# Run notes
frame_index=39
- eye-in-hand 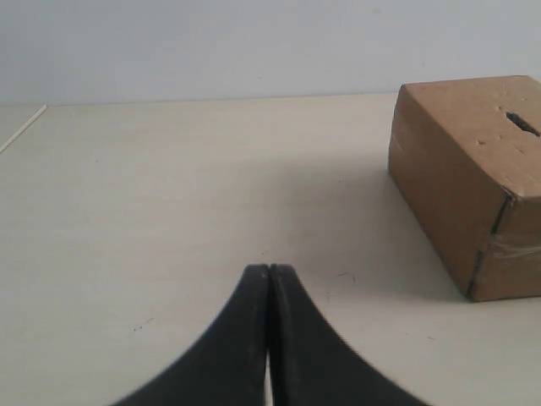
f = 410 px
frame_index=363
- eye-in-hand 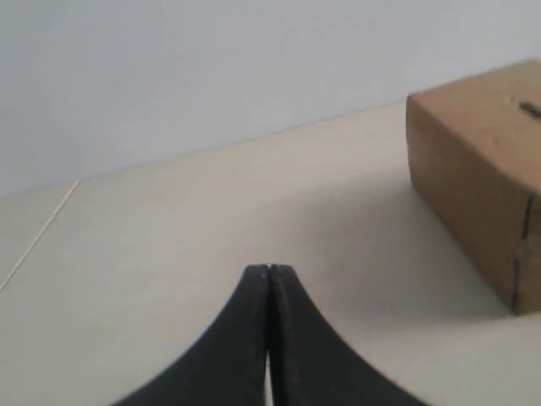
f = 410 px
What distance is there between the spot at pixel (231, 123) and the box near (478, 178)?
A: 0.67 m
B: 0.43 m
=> B
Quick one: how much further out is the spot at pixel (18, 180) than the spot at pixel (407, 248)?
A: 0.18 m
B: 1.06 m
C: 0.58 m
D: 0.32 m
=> D
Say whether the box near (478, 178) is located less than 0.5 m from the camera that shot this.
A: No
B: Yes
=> B
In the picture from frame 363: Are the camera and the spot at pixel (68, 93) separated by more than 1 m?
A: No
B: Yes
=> A
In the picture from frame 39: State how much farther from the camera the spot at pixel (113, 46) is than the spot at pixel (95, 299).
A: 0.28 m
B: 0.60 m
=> A
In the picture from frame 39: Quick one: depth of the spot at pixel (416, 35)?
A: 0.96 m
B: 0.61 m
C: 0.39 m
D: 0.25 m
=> B
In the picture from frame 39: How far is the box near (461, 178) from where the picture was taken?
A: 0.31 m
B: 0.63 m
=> A
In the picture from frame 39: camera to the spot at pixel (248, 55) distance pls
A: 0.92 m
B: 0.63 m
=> B
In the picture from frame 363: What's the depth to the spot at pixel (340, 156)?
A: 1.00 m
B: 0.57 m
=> B
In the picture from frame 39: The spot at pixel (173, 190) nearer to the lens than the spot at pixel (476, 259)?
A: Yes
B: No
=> B
